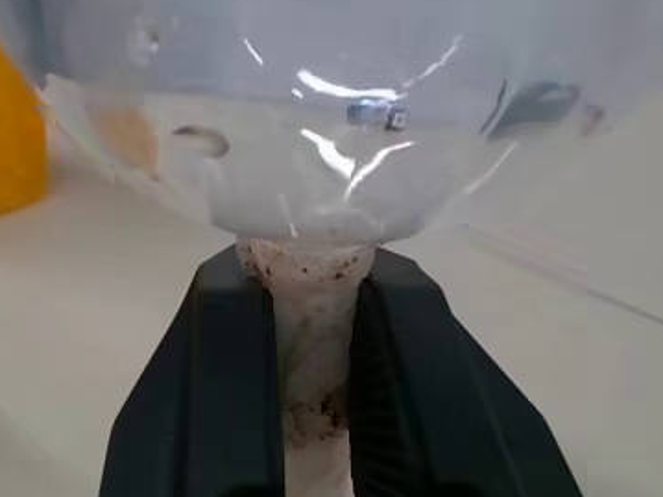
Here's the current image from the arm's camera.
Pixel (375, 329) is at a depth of eight centimetres.
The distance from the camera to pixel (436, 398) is seven centimetres.
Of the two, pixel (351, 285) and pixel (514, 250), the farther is pixel (514, 250).
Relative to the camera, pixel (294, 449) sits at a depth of nine centimetres.
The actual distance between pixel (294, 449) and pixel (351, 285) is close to two centimetres.
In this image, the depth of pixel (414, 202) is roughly seven centimetres.
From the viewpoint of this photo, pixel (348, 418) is eight centimetres away.
